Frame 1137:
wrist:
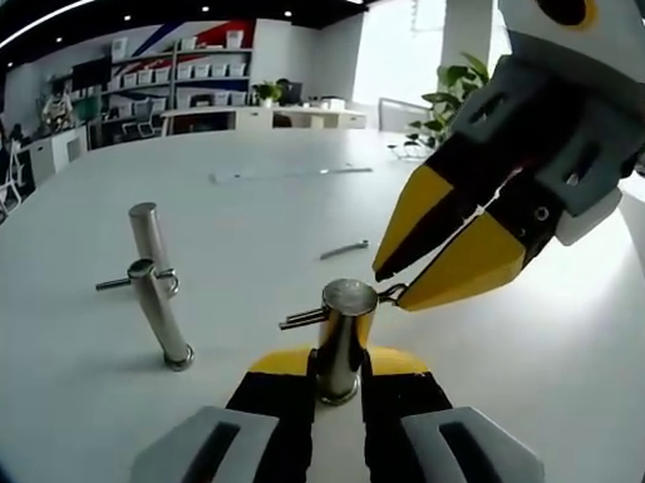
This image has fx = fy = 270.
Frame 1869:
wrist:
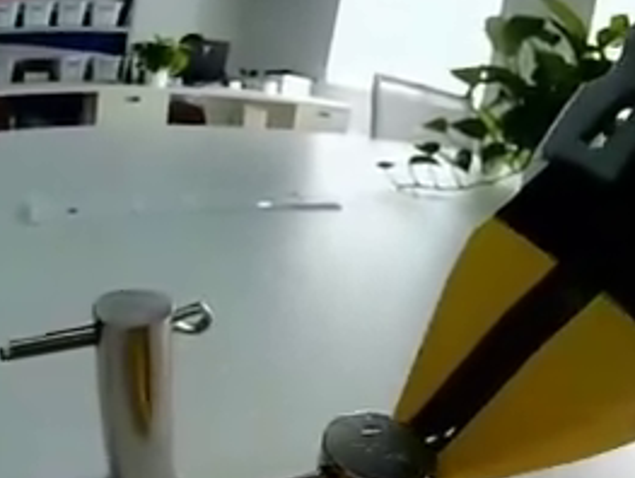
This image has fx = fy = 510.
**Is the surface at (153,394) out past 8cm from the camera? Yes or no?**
Yes

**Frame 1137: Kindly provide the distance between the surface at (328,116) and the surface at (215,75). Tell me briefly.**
approx 248.2cm

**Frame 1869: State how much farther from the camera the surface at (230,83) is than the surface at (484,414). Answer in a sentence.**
My estimate is 360.6cm.

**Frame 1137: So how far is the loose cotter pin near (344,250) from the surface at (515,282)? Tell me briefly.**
approx 17.3cm

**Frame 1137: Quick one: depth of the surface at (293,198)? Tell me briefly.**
Close to 33.5cm.

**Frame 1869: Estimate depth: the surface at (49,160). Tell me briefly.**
Close to 57.8cm.

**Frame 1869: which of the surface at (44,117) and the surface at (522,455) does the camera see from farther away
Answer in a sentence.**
I'd go with the surface at (44,117).

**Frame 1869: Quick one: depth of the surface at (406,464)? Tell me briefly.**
Estimated at 8.0cm.

